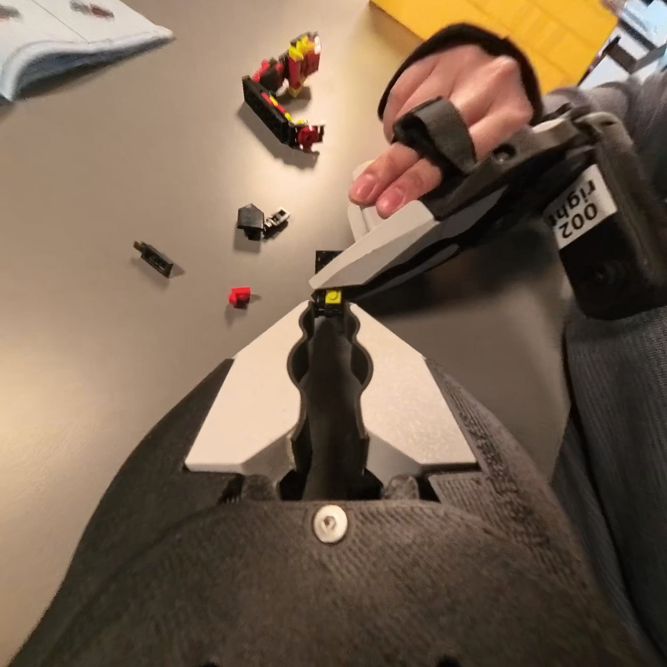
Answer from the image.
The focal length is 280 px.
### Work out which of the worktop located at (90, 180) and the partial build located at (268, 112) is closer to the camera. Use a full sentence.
The worktop located at (90, 180) and the partial build located at (268, 112) differ in depth, and the closer of them is the worktop.

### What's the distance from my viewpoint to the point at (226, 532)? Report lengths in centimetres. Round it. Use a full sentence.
The point at (226, 532) has a depth from the camera of 5 cm.

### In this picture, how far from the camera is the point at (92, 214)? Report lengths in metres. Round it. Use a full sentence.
The point at (92, 214) is at a depth of 0.15 m.

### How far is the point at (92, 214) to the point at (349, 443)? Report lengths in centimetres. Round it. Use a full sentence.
A straight line from the point at (92, 214) to the point at (349, 443) would be 18 cm long.

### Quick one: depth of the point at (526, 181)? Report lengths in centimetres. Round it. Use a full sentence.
The distance between the lens and the point at (526, 181) is 14 cm.

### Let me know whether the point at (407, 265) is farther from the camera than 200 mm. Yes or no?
no

